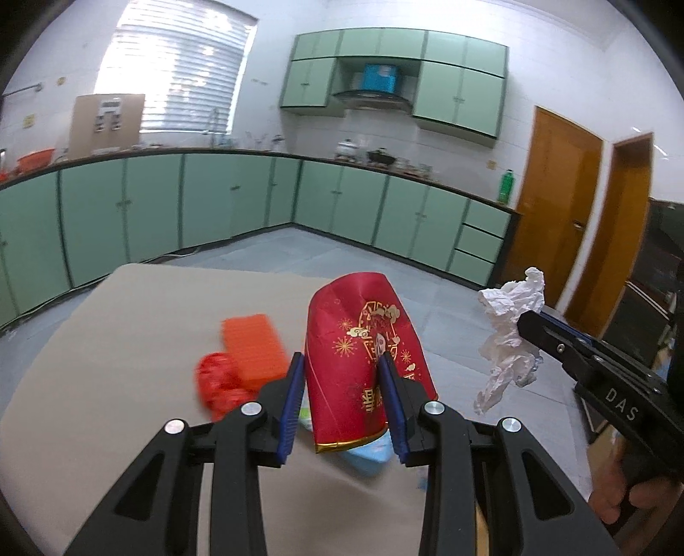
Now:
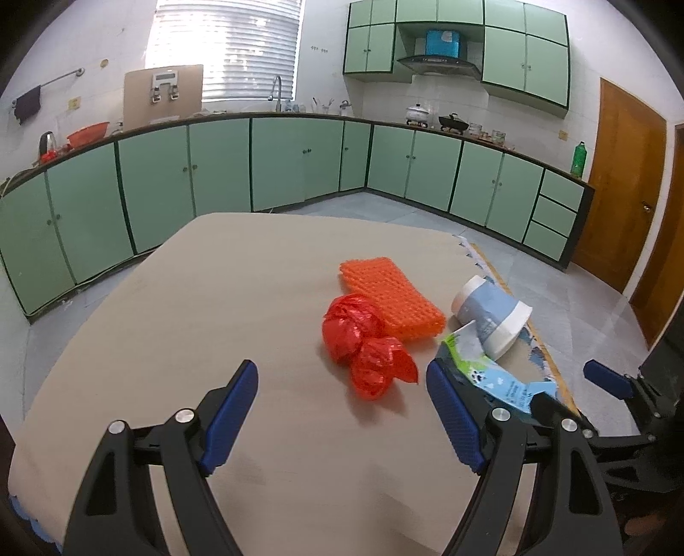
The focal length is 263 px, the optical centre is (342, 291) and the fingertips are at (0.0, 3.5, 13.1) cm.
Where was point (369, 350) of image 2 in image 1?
[220, 399]
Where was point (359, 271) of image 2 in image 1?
[236, 328]
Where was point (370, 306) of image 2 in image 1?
[227, 364]
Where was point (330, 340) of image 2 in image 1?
[198, 389]
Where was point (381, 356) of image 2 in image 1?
[226, 404]
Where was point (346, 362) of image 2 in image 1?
[211, 406]
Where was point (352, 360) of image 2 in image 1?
[212, 405]
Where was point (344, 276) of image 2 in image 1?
[223, 332]
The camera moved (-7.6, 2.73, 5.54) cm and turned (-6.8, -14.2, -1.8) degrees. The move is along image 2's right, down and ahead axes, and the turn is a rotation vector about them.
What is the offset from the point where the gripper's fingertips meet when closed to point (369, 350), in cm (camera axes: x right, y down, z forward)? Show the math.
In image 1: (220, 399)
Lens distortion: too large to triangulate
Depth ≈ 17.6 cm
Right of the camera = (x − centre x) × depth / focal length = (369 − 342) × 17.6 / 263 = 1.8 cm
Down from the camera = (y − centre y) × depth / focal length = (350 − 291) × 17.6 / 263 = 3.9 cm
From the fingertips = (right, down, depth) − fingertips = (1.8, 3.9, 17.6) − (0.0, 3.5, 13.1) = (1.8, 0.4, 4.5) cm
Would closing now pinch that exact spot? no
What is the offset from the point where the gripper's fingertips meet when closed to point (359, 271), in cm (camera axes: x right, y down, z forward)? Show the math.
In image 1: (236, 328)
Lens distortion: too large to triangulate
Depth ≈ 28.8 cm
Right of the camera = (x − centre x) × depth / focal length = (359 − 342) × 28.8 / 263 = 1.9 cm
Down from the camera = (y − centre y) × depth / focal length = (271 − 291) × 28.8 / 263 = -2.2 cm
From the fingertips = (right, down, depth) − fingertips = (1.9, -2.2, 28.8) − (0.0, 3.5, 13.1) = (1.9, -5.7, 15.7) cm
Would closing now pinch that exact spot? no
